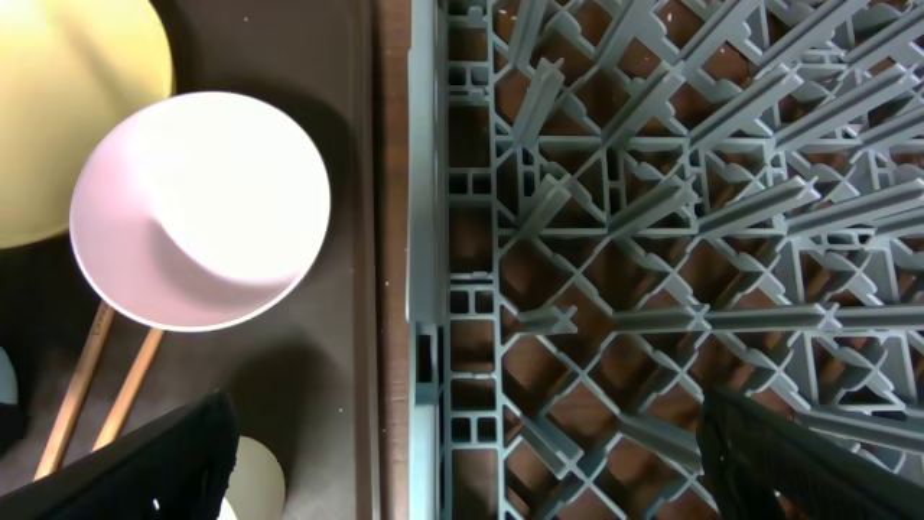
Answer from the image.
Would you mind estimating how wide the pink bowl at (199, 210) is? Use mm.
about 116 mm
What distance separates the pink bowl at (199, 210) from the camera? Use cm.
about 26.0 cm
